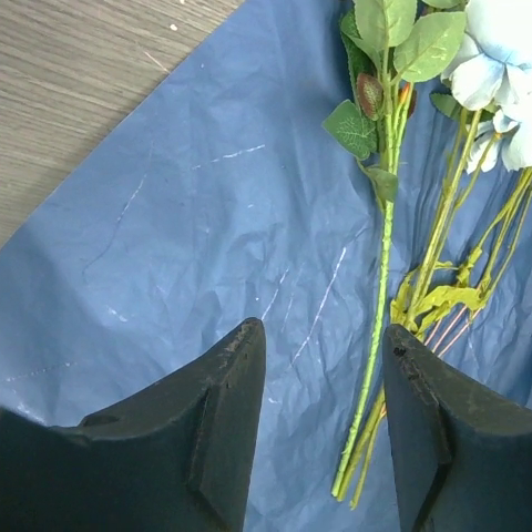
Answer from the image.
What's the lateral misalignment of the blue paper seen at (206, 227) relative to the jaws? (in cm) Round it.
left by 7 cm

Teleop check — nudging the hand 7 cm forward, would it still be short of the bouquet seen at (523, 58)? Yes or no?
yes

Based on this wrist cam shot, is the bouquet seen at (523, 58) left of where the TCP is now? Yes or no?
no

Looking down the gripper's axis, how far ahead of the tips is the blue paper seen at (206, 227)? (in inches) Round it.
4 in

